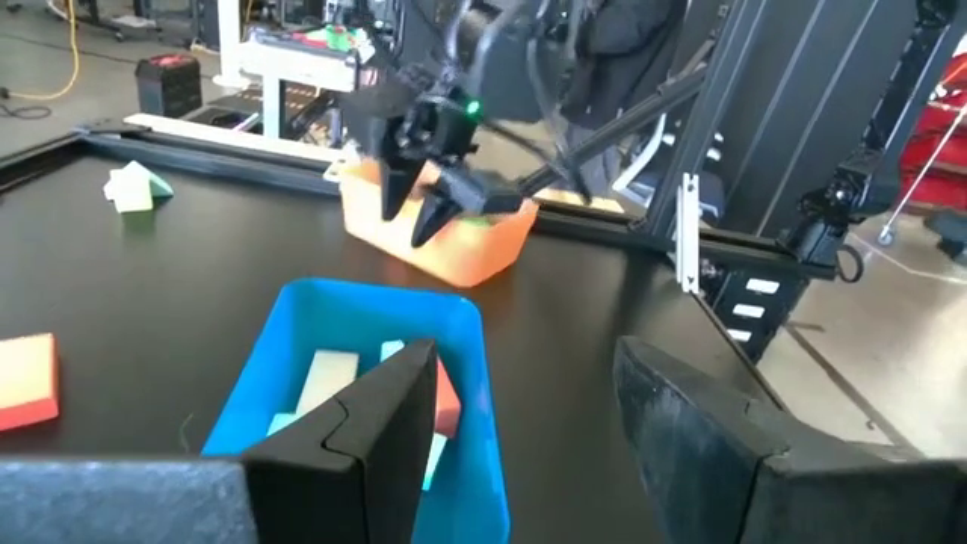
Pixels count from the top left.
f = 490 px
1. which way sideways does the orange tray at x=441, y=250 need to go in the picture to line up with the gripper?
Right.
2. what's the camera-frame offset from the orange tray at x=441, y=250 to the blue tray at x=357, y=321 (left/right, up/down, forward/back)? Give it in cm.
4.3 cm left, 5.5 cm down, 14.3 cm back.
